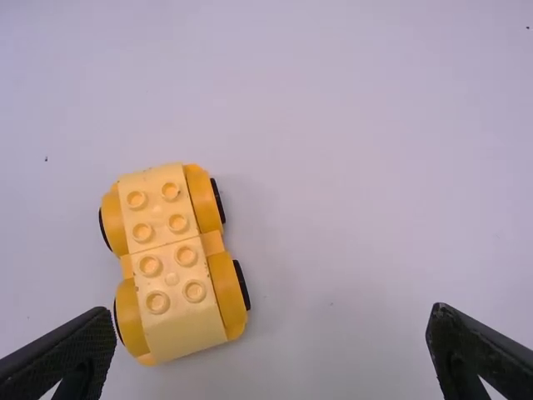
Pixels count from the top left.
### State whether the yellow assembly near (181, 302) appears left or right of the gripper.
left

